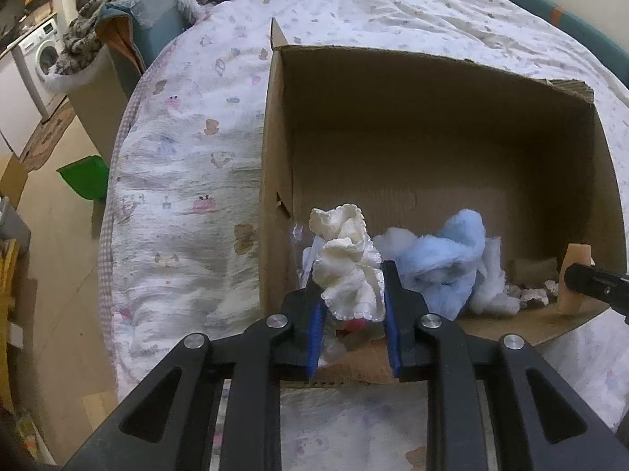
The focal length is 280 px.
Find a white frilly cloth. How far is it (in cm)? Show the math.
Position in the image: (349, 267)
Opposite edges: (312, 267), (381, 260)
Size in the image = √((381 - 312)² + (267 - 260)²) = 69 px
True size ≈ 2.7 cm
Distance = focal length × true size / size in the image = 280 × 2.7 / 69 = 11.0 cm
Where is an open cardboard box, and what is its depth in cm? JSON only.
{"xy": [447, 106], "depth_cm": 20.8}
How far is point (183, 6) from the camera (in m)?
0.379
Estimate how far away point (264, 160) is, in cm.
12.6
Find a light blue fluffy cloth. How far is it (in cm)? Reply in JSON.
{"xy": [442, 258], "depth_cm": 15.5}
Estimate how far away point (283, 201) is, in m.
0.171
